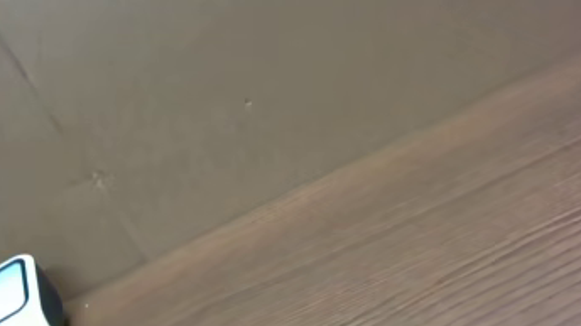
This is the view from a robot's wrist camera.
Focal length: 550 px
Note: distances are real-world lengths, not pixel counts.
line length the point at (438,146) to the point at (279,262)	20.7 cm.
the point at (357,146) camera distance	64.7 cm.
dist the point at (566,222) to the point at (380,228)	14.4 cm.
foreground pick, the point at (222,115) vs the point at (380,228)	The point at (380,228).
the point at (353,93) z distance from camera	62.6 cm.
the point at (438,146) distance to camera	58.5 cm.
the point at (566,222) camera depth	39.9 cm.
